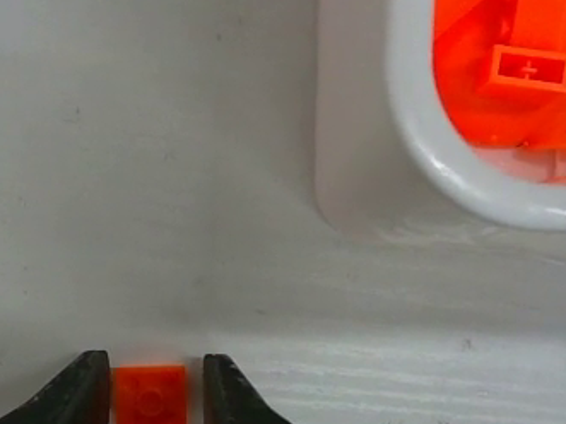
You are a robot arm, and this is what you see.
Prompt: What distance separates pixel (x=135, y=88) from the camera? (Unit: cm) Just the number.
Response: 15.8

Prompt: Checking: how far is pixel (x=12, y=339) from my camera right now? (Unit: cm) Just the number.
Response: 14.5

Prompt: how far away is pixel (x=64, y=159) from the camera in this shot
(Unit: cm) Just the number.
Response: 15.3

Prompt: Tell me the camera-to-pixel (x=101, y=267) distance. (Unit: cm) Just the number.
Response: 15.1

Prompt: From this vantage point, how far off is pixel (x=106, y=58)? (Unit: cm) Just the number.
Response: 15.8

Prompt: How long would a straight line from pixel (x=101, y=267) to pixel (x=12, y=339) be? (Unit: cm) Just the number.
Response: 2.6

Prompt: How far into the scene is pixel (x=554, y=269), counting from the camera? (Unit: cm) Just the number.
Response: 16.9

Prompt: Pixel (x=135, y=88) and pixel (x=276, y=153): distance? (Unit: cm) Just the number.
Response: 3.6

